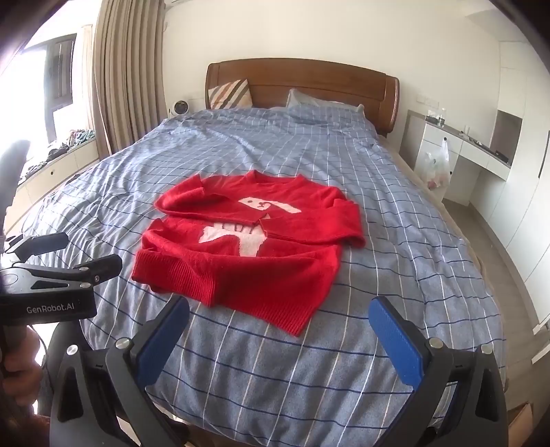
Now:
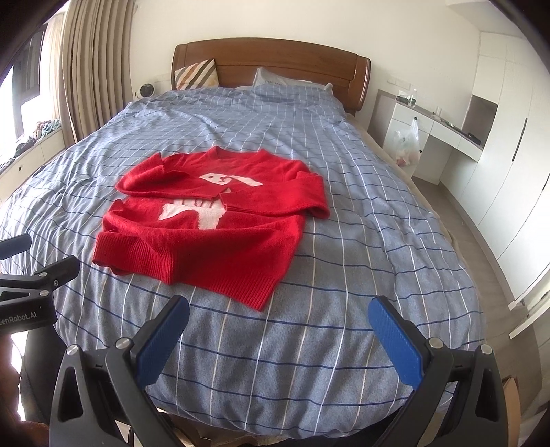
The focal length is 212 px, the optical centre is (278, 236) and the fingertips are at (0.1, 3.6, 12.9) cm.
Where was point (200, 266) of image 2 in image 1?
[241, 291]
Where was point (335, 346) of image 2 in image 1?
[364, 371]
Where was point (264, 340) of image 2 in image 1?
[298, 364]
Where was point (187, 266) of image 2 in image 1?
[227, 290]
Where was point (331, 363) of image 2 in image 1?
[359, 388]
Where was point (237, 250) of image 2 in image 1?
[277, 277]
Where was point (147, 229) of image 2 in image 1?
[190, 252]
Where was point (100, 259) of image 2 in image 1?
[139, 276]
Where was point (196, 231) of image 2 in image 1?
[239, 257]
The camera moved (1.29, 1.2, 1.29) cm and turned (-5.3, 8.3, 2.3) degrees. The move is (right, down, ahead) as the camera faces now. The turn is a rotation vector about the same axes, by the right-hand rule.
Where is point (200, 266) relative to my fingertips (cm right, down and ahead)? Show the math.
In image 1: (241, 291)
Lens distortion: too large to triangulate
Depth ≈ 24.8 cm
Right of the camera ≈ -9.6 cm
Down from the camera ≈ 3.8 cm
From the fingertips = (right, down, depth) − fingertips = (-9.6, 3.8, 24.8) − (0.1, 3.6, 12.9) = (-9.7, 0.2, 11.9) cm
Between the fingers? no
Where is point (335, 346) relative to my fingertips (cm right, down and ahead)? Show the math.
In image 1: (364, 371)
Lens distortion: too large to triangulate
Depth ≈ 22.8 cm
Right of the camera ≈ 7.0 cm
Down from the camera ≈ 13.5 cm
From the fingertips = (right, down, depth) − fingertips = (7.0, 13.5, 22.8) − (0.1, 3.6, 12.9) = (6.9, 9.9, 9.9) cm
Between the fingers? no
